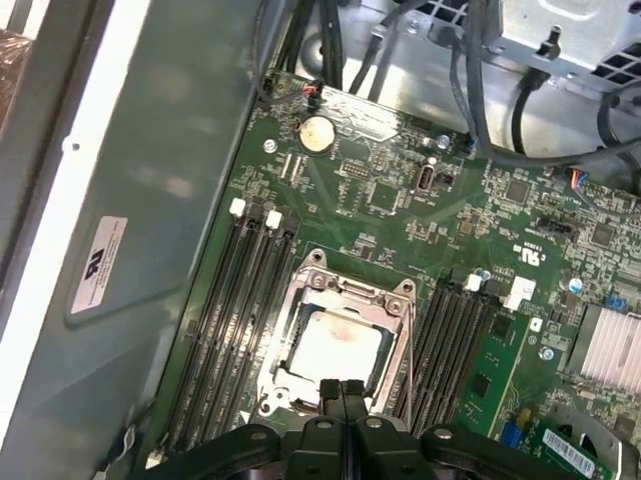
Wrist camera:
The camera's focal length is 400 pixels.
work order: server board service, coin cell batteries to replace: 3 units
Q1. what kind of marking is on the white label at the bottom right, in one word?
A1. barcode

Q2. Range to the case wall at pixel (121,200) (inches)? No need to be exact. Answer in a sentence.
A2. From the lens, the case wall at pixel (121,200) is about 5 inches away.

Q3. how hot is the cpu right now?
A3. can't tell from a photo

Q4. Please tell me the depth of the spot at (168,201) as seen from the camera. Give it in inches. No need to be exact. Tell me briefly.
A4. The depth of the spot at (168,201) is 6 inches.

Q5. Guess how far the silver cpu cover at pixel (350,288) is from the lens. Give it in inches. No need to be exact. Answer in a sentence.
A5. The z-distance from the camera to the silver cpu cover at pixel (350,288) is 9 inches.

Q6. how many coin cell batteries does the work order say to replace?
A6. the work order says to replace 3 units.

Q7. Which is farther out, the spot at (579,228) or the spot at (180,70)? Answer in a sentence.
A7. Between the spot at (579,228) and the spot at (180,70), the object deeper in the scene is the spot at (579,228).

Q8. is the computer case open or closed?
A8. it's open

